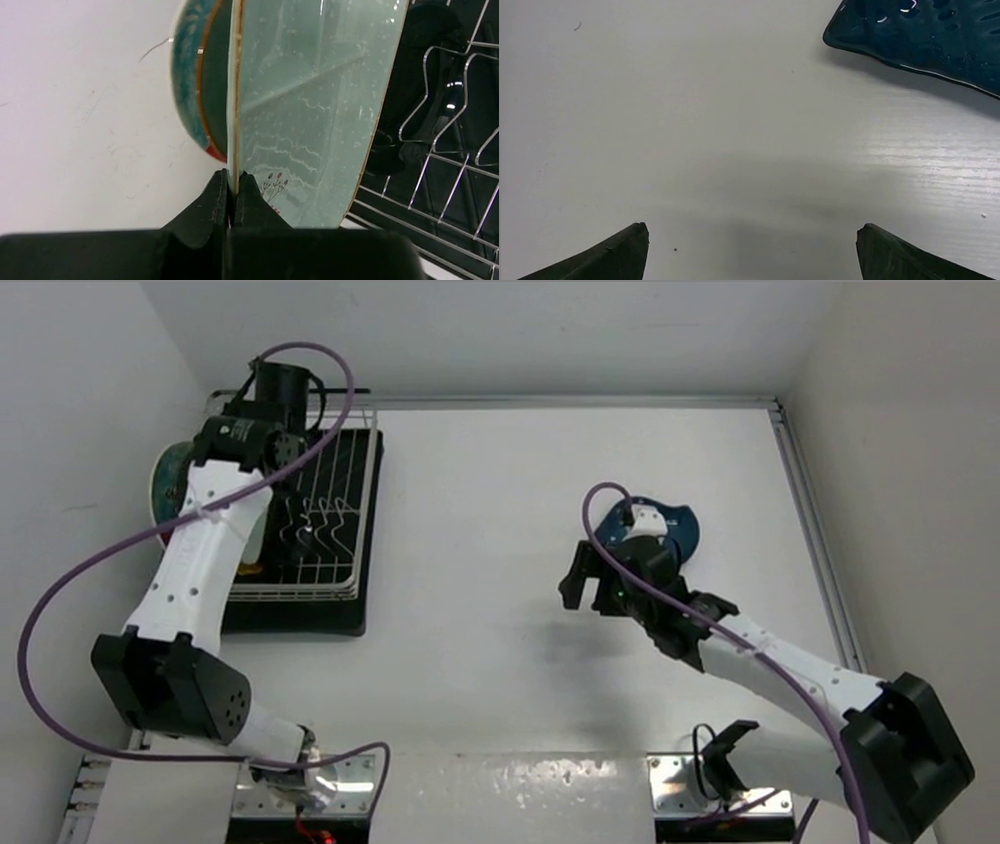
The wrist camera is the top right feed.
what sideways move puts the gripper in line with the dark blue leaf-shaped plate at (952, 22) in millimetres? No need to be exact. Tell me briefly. My estimate is 114 millimeters to the right.
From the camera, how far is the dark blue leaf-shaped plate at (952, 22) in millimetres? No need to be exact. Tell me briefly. Close to 201 millimeters.
